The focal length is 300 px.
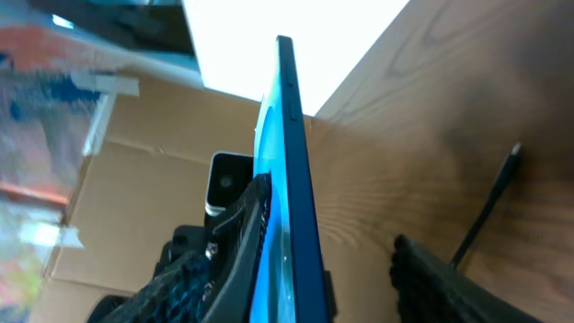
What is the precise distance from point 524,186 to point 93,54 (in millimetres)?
1063

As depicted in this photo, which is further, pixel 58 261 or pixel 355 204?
pixel 58 261

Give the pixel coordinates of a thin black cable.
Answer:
[482, 214]

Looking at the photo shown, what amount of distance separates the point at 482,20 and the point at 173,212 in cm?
80.8

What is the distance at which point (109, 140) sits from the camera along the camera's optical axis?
2.801ft

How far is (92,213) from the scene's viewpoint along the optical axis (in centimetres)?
81.5

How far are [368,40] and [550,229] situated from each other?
0.441 m

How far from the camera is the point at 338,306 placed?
0.395 metres

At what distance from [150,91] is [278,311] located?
938mm

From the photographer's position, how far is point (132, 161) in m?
0.852

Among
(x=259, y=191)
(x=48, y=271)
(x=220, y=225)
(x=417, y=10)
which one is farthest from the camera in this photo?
(x=48, y=271)

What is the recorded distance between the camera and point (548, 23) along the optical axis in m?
0.188

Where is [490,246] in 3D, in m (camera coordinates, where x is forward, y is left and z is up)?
(0.189, -0.131, -0.054)

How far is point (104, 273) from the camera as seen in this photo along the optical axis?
79.0cm

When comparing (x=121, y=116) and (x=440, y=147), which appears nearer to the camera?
(x=440, y=147)

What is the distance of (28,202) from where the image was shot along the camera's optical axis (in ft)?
2.633

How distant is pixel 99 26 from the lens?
876 millimetres

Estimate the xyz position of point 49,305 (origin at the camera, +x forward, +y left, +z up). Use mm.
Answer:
(764, 615, -373)
